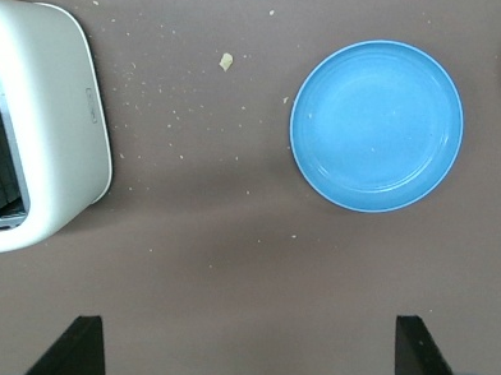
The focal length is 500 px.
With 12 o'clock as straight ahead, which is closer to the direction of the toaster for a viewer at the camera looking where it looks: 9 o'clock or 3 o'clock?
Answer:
9 o'clock
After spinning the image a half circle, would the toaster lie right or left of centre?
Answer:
Right
